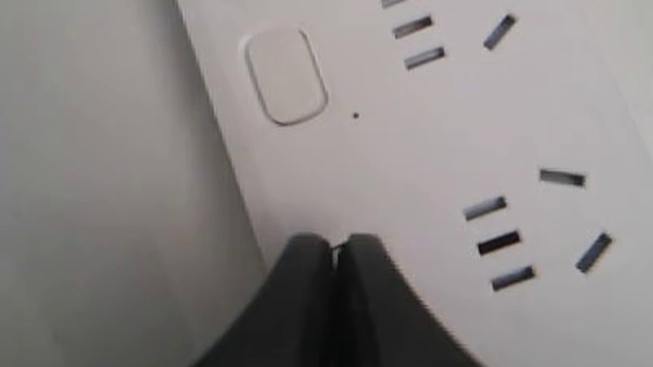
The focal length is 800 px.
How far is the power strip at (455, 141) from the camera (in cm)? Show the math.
True size ~ 7.3 cm
Opposite edges: (257, 230), (608, 74)
Size in the image = sqrt((608 - 257)**2 + (230 - 74)**2) = 384 px
Distance = focal length * true size / size in the image = 800 * 7.3 / 384 = 15.2 cm
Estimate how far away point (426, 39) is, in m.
0.16
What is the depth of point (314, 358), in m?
0.08
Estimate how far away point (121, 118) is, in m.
0.18
